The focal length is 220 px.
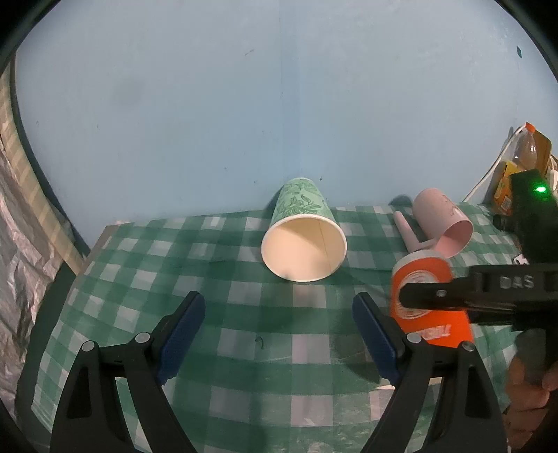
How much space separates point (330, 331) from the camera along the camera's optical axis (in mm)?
192

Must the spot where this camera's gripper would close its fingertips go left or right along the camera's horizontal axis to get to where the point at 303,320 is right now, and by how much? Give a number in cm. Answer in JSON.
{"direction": "right", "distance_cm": 2.6}

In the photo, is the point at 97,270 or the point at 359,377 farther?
the point at 97,270

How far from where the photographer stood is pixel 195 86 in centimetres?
21.9

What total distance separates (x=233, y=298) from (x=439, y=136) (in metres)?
0.412

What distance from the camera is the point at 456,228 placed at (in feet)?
0.802

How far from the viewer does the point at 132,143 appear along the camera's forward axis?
0.259m

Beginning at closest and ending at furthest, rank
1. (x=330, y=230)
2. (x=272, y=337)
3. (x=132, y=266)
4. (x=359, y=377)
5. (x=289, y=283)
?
(x=359, y=377) < (x=272, y=337) < (x=330, y=230) < (x=289, y=283) < (x=132, y=266)

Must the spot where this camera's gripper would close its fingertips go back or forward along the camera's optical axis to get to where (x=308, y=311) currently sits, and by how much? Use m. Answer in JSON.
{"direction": "forward", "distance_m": 0.081}

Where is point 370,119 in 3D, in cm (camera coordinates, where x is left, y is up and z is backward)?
(-13.6, 16.8, -25.9)

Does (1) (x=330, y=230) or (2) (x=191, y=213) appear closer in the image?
(1) (x=330, y=230)

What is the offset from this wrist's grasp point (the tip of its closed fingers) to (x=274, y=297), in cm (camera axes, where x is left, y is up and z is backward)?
(0.3, -3.2, -9.5)

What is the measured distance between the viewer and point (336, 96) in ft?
0.781

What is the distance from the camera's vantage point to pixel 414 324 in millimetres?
131

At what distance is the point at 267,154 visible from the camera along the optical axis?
11.62 inches

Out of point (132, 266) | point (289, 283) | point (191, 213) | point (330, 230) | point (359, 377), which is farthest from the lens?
point (191, 213)

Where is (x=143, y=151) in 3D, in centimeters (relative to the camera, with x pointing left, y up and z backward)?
(21.1, 13.1, -27.1)

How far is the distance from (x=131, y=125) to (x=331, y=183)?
13.15 inches

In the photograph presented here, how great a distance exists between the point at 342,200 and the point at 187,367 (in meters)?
0.331

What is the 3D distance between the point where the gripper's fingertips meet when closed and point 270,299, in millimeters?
99

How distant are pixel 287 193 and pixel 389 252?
16.1 cm

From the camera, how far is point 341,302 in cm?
21.7

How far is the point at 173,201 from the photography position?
337 millimetres

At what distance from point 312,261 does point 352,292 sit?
5.9cm

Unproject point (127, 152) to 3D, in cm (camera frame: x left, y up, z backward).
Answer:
(24.4, 13.4, -26.7)

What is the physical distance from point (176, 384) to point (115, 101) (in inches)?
14.91

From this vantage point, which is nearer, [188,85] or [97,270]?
[188,85]
